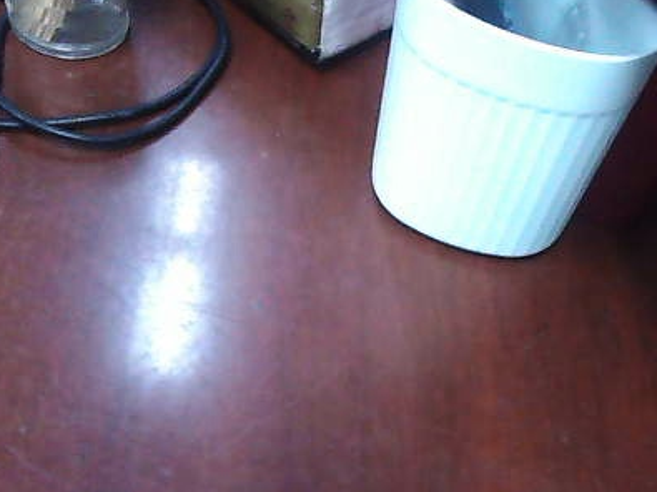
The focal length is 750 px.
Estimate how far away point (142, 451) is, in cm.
23.8
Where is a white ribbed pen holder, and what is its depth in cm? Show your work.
Location: (501, 135)
Edges: (384, 81), (620, 124)
Size in the image = sqrt((620 - 384)**2 + (124 - 81)**2) = 240 px
Actual size ~ 8.4 cm
Depth = focal length * actual size / size in the image = 750 * 8.4 / 240 = 26.2 cm
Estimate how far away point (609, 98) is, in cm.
23.9
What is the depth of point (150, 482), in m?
0.234
